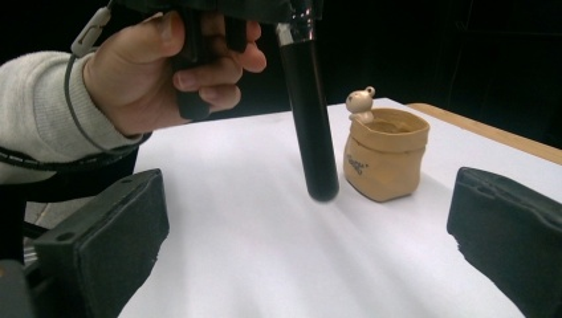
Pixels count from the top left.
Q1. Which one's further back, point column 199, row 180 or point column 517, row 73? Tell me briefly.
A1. My answer is point column 517, row 73.

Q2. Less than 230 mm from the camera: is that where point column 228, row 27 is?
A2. Yes

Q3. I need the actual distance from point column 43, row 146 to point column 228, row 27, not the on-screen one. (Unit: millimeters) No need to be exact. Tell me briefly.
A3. Straight line: 191 mm.

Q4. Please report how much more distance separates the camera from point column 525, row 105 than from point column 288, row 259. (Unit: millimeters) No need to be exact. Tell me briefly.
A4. It's 899 mm farther away.

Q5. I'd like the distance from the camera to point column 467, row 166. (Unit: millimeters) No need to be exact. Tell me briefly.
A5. 359 mm from the camera.

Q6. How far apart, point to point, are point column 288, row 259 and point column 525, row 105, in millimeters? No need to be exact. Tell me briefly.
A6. About 1350 mm.

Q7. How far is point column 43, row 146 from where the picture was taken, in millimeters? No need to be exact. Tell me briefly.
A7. About 240 mm from the camera.

